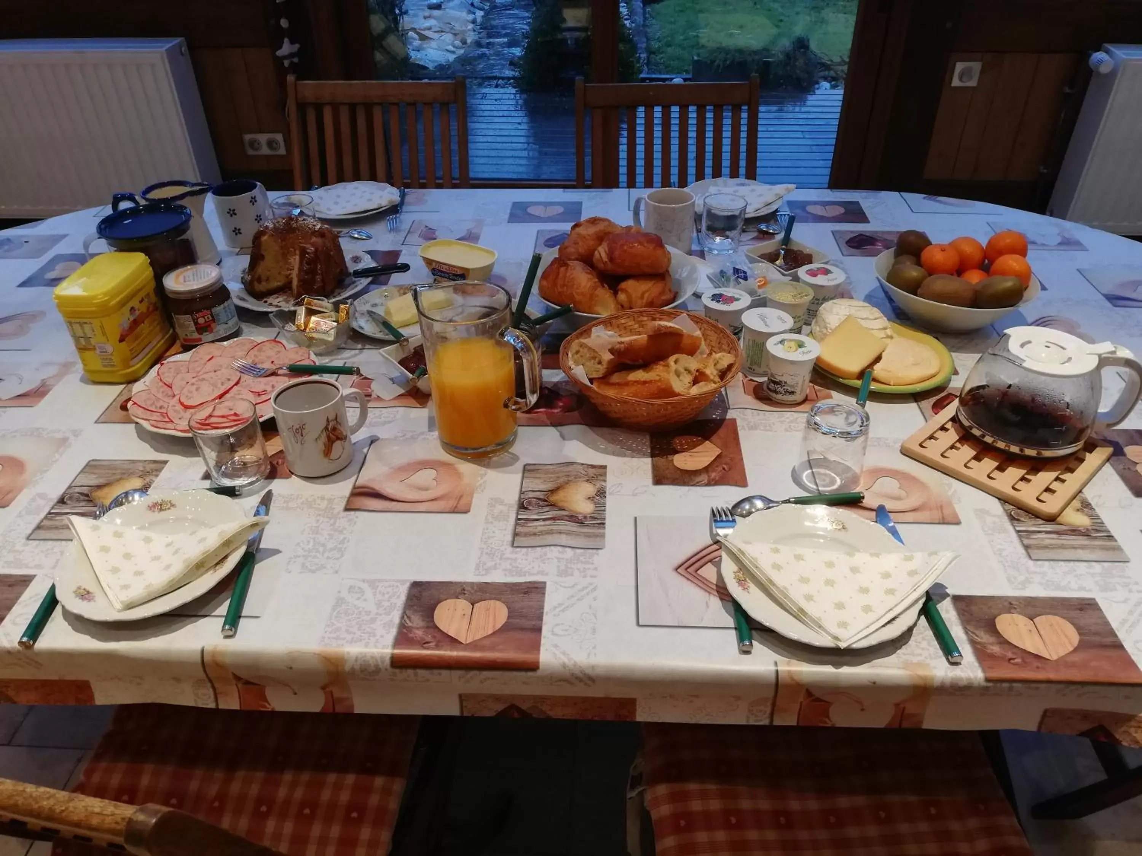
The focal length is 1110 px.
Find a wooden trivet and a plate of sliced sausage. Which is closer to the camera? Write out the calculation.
Wooden trivet: at (1005, 468), depth: about 120.2 cm
Plate of sliced sausage: at (211, 384), depth: about 133.7 cm
Compare the depths: 120.2 < 133.7
Closer to the camera: wooden trivet
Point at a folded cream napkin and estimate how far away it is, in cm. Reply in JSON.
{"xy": [838, 583], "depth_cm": 104.2}
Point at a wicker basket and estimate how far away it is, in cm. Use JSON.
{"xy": [653, 408], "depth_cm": 122.6}
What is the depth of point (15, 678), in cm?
105.0
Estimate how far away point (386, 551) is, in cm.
111.9
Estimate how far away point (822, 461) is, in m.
1.223
